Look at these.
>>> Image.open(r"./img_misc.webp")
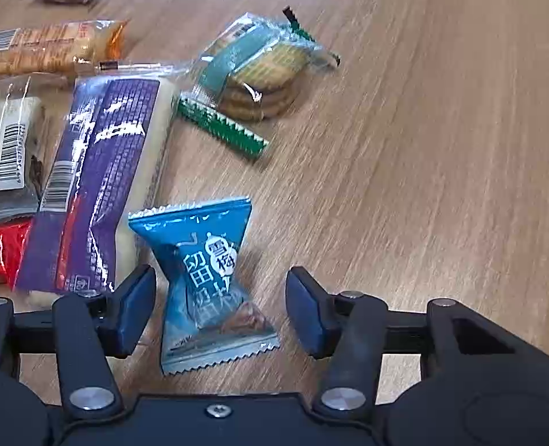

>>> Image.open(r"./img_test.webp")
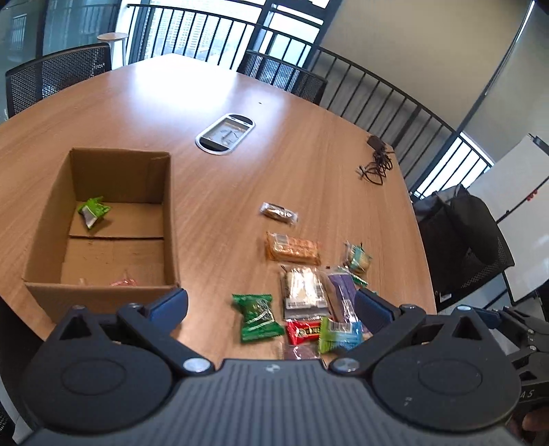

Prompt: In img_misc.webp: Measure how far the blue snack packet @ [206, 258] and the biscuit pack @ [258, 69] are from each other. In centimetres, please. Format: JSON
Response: {"result_cm": 10.9}

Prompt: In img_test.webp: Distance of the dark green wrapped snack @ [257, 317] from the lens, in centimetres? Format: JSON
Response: {"result_cm": 29.9}

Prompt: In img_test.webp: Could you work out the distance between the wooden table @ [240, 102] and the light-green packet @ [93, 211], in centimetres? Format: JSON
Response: {"result_cm": 64.3}

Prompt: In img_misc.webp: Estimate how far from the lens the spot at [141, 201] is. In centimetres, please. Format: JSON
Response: {"result_cm": 16.8}

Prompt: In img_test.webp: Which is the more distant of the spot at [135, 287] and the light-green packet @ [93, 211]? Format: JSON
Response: {"result": "light-green packet @ [93, 211]"}

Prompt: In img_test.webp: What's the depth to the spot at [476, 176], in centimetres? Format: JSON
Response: {"result_cm": 167.0}

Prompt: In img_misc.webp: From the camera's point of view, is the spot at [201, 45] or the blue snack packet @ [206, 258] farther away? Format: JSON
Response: {"result": "spot at [201, 45]"}

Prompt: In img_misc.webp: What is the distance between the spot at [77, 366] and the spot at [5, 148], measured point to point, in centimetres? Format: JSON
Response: {"result_cm": 15.9}

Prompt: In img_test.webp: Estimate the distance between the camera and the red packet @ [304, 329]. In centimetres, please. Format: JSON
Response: {"result_cm": 32.3}

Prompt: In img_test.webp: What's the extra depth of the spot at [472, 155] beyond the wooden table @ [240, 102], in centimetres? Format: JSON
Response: {"result_cm": 81.4}

